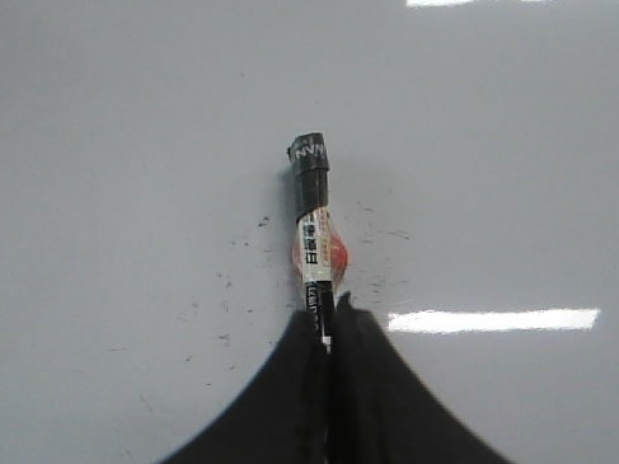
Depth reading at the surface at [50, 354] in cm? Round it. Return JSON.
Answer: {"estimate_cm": 35}
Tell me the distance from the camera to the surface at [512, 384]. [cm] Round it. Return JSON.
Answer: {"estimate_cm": 33}
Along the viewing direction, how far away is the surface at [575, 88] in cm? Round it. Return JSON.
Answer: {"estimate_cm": 36}
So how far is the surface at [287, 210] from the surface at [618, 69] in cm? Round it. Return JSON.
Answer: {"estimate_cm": 21}
